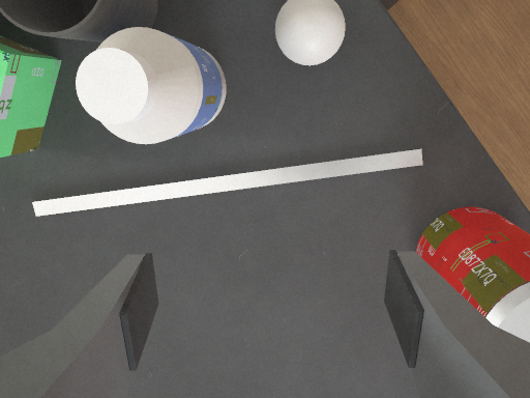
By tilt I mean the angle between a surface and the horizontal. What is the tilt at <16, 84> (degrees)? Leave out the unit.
90
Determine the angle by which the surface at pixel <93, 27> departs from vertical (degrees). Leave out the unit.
2
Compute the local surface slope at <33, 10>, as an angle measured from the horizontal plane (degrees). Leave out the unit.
87
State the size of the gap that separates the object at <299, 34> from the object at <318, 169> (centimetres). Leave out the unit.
6.1
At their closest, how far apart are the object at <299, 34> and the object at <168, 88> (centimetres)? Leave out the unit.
3.9
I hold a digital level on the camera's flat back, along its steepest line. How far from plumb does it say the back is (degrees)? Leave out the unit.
76
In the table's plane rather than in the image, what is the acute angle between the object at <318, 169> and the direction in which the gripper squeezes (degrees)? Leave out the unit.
8
